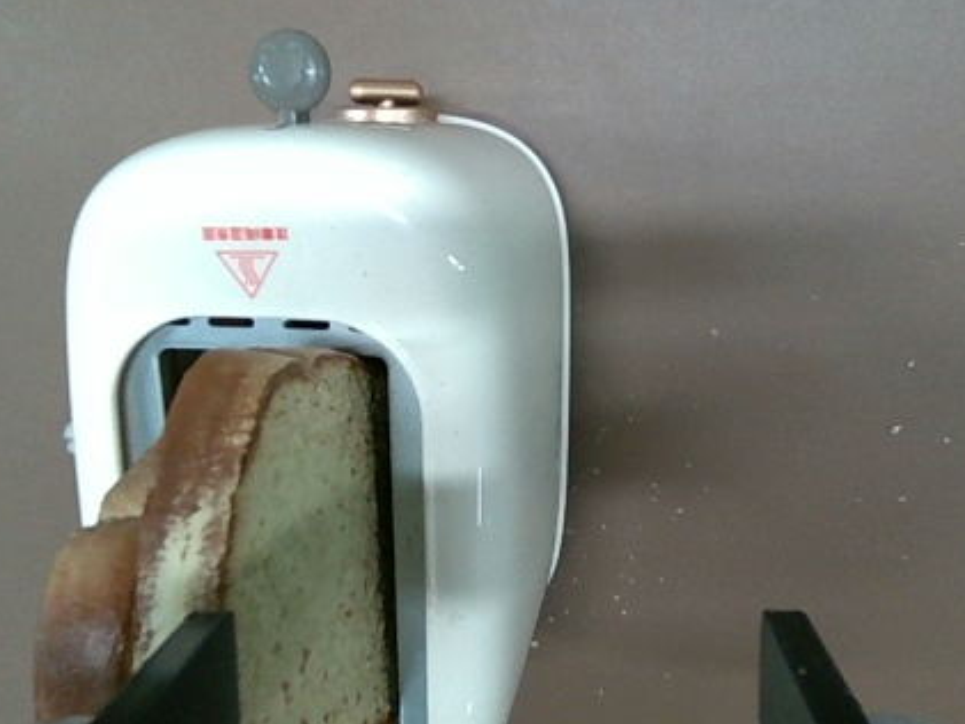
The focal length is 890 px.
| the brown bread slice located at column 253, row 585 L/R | left |
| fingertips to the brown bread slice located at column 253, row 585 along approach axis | 2cm |
